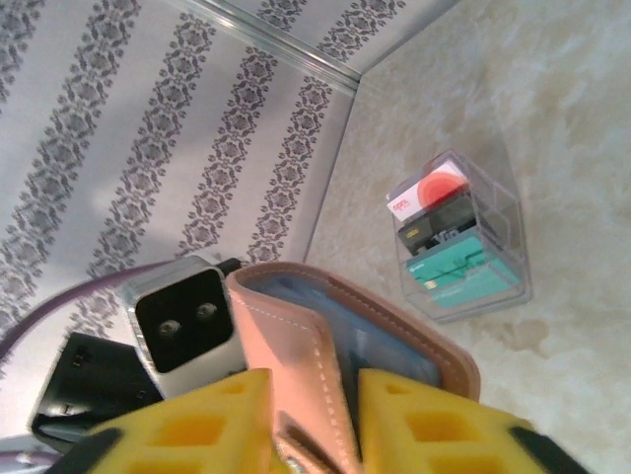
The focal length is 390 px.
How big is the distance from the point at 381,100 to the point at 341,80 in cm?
19.8

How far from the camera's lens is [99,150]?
0.694 meters

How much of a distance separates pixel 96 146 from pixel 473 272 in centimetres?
67.5

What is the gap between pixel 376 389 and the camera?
3.08 inches

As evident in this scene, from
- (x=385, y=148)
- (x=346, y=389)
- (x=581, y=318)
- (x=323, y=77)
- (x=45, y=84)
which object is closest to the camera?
(x=346, y=389)

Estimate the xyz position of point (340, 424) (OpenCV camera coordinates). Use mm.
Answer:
(6, 42, 89)

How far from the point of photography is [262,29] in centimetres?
77.3

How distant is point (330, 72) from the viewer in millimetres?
835

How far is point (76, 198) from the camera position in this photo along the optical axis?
682mm

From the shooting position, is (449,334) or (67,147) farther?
(67,147)

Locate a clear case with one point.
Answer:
[508,212]

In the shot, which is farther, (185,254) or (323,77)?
(323,77)

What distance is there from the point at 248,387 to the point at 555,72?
39.9 centimetres

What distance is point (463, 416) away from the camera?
69 millimetres

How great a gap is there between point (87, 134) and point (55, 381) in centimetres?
60.7

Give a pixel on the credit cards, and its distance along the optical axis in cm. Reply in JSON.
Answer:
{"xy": [456, 241], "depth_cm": 31.8}

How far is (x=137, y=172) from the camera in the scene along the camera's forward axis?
719mm

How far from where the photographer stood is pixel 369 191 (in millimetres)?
618

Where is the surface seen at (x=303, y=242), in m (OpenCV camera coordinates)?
(-0.027, 0.003, 0.842)
